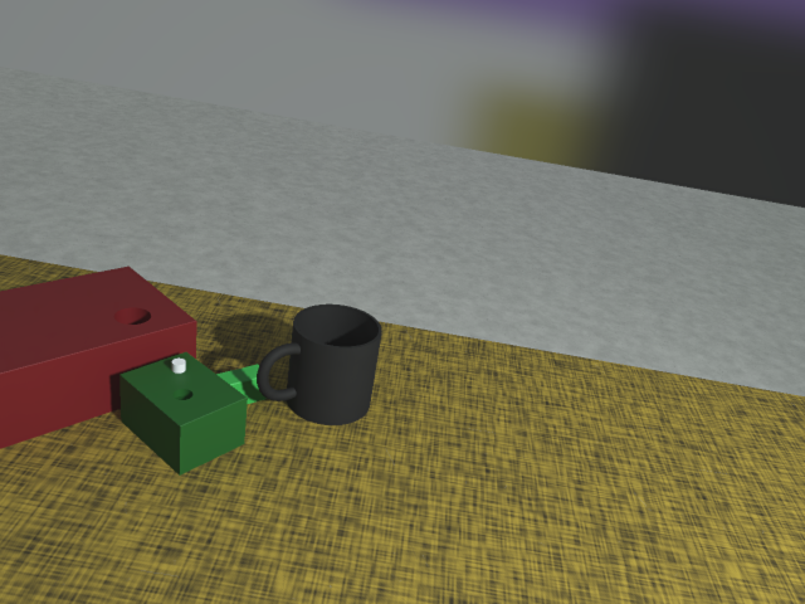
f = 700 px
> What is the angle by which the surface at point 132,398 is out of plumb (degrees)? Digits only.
0
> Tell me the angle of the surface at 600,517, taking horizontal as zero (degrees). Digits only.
0
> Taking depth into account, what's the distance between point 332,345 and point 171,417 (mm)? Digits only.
187
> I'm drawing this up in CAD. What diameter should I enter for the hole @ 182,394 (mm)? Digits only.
15
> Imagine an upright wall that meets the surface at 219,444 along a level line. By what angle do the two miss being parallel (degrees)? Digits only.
0
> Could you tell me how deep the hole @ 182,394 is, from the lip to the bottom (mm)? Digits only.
7
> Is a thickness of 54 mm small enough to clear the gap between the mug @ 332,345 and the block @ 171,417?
no
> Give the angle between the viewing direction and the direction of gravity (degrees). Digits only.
64
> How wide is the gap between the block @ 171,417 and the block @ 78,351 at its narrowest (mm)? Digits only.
13
